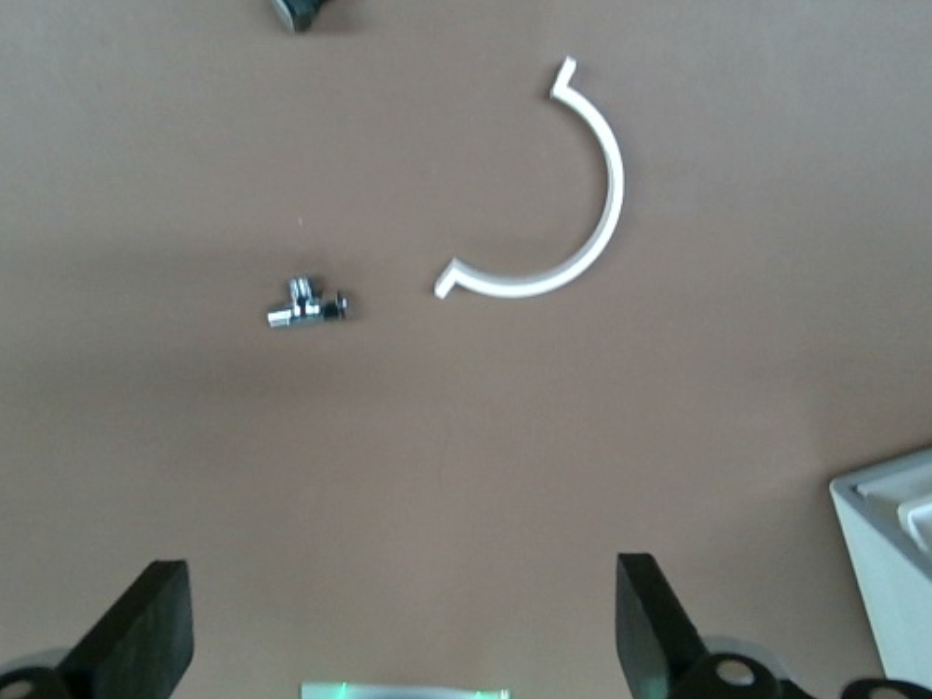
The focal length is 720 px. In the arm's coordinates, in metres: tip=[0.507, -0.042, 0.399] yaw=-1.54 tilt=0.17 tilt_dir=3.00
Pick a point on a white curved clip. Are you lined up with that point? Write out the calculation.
White curved clip: pixel (457, 274)
Where the gripper would land: (455, 245)
Gap right in the picture: about 0.001 m
Gap up in the picture: about -0.020 m
Picture right, in the arm's axes = (cos(yaw), sin(yaw)) = (cos(-1.54), sin(-1.54)) = (0.031, -1.000)
Picture up, in the arm's axes = (-sin(yaw), cos(yaw)) = (1.000, 0.031)
Move = gap right * picture right + gap up * picture up = 0.001 * (0.031, -1.000) + (-0.020) * (1.000, 0.031) = (-0.020, -0.002) m
New position = tip + move = (0.507, -0.042) + (-0.020, -0.002) = (0.487, -0.044) m
Length of the move = sqrt((-0.020)^2 + (-0.002)^2) = 0.02010 m
Lined up (within 0.02 m)? 0.02010 >= 0.02, so no
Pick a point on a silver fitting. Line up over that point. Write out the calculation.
Silver fitting: pixel (308, 306)
Where the gripper would land: (455, 245)
Gap right in the picture: about -0.113 m
Gap up in the picture: about -0.044 m
Picture right, in the arm's axes = (cos(yaw), sin(yaw)) = (cos(-1.54), sin(-1.54)) = (0.031, -1.000)
Picture up, in the arm's axes = (-sin(yaw), cos(yaw)) = (1.000, 0.031)
Move = gap right * picture right + gap up * picture up = -0.113 * (0.031, -1.000) + (-0.044) * (1.000, 0.031) = (-0.048, 0.112) m
New position = tip + move = (0.507, -0.042) + (-0.048, 0.112) = (0.459, 0.070) m
Length of the move = sqrt((-0.048)^2 + 0.112^2) = 0.122 m
Already lined up (within 0.02 m)? 0.122 >= 0.02, so no
